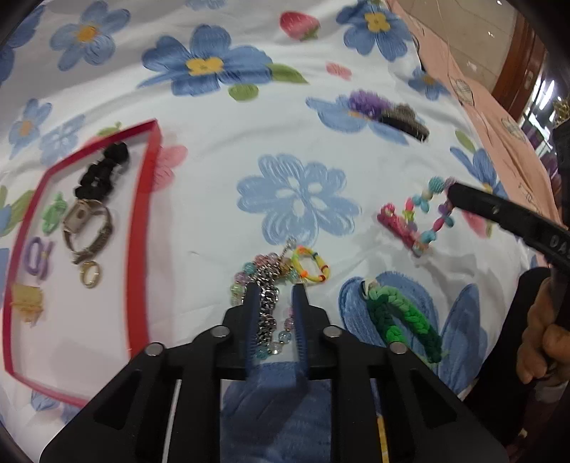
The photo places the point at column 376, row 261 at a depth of 16cm.
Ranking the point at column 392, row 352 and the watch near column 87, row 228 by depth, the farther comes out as the watch near column 87, row 228.
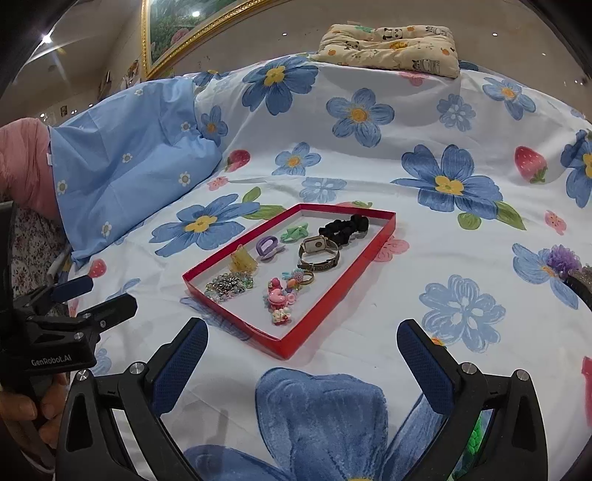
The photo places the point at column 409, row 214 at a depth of 38cm.
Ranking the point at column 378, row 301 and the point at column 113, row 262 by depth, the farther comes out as the point at column 113, row 262.
